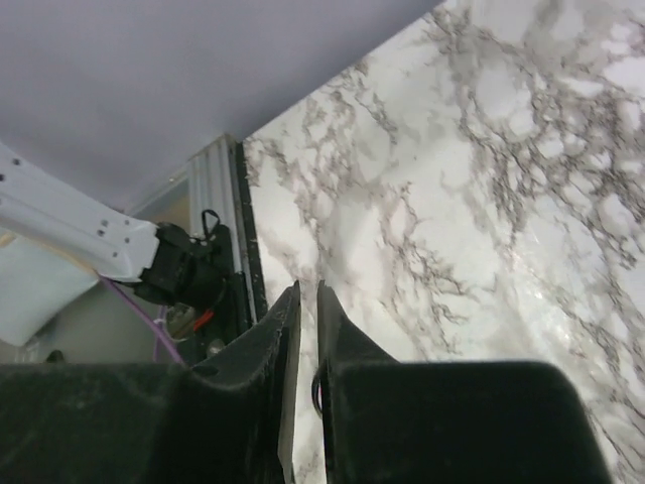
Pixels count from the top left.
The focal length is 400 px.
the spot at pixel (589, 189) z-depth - 35.4 centimeters
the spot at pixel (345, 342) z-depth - 9.3 centimeters
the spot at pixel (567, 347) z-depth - 31.7 centimeters
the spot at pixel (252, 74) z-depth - 61.4 centimeters
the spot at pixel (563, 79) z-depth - 40.7 centimeters
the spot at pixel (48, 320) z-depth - 75.2 centimeters
